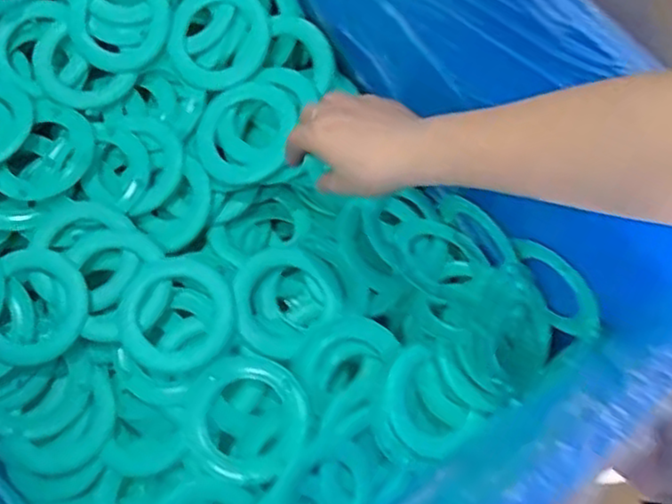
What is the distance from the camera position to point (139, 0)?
0.710m

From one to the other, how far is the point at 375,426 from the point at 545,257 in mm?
211

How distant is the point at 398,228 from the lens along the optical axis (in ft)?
2.343

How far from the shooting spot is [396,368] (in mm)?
652

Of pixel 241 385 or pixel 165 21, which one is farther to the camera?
pixel 165 21

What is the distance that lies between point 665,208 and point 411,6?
0.922 feet

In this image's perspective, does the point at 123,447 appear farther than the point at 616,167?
Yes

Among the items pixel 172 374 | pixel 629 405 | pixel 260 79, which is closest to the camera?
pixel 629 405

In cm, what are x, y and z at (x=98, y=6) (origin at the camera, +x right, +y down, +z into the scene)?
(-24.5, -25.3, 71.2)

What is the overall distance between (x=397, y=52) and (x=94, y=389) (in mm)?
415

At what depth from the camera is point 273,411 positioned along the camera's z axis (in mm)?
630

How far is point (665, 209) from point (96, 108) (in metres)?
0.553

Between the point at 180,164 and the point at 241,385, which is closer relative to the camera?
the point at 241,385

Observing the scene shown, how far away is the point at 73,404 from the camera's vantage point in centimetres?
64.7

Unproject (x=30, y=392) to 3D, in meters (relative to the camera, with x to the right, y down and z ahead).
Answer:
(-0.282, 0.130, 0.640)

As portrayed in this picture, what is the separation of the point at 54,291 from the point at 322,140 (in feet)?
1.028

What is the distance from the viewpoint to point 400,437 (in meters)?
0.628

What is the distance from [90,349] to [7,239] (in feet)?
0.476

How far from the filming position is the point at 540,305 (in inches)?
26.57

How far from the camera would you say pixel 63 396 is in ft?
2.125

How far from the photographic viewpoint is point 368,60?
66.4 centimetres

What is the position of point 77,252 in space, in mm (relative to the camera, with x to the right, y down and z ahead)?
(-247, 0, 664)

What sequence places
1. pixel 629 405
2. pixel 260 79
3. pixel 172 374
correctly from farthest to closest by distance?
pixel 260 79
pixel 172 374
pixel 629 405
